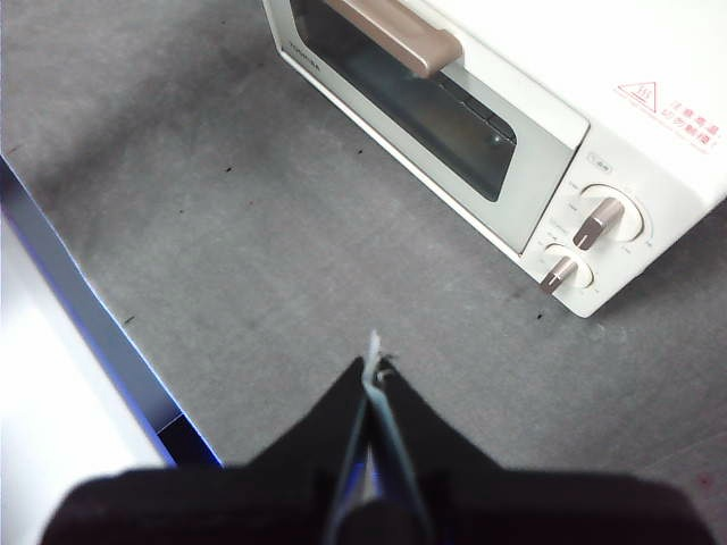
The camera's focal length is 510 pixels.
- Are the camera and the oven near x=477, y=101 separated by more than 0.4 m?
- no
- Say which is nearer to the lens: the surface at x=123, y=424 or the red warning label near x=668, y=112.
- Comparing the surface at x=123, y=424 and the red warning label near x=668, y=112, the smaller distance from the camera belongs to the red warning label near x=668, y=112.
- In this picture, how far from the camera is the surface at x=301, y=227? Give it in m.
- Relative to the camera, the surface at x=301, y=227 sits at a depth of 0.445 m.
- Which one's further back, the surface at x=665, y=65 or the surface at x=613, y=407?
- Of the surface at x=665, y=65 and the surface at x=613, y=407, the more distant from the viewpoint is the surface at x=613, y=407.
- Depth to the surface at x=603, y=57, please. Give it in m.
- The camera sees the surface at x=603, y=57 at a depth of 0.239 m.
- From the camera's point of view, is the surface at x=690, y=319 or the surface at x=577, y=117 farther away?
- Given the surface at x=577, y=117 and the surface at x=690, y=319, the farther one from the lens is the surface at x=690, y=319.
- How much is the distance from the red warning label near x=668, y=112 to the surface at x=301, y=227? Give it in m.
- The red warning label near x=668, y=112 and the surface at x=301, y=227 are 0.293 m apart.
